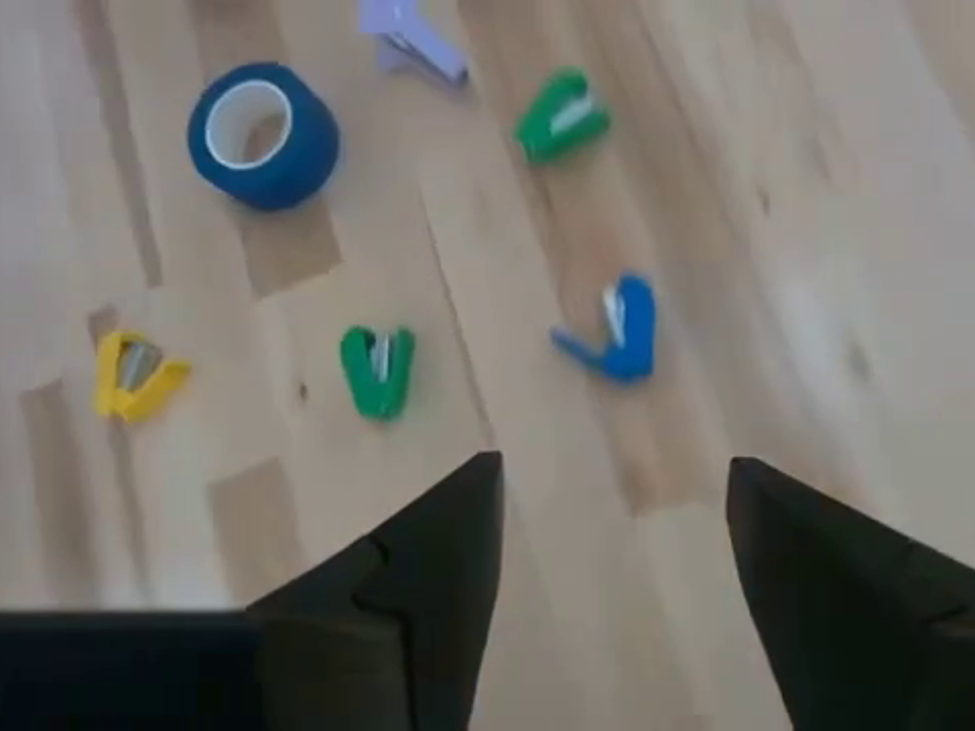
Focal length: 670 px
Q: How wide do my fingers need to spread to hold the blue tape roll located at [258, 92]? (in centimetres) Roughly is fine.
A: 7
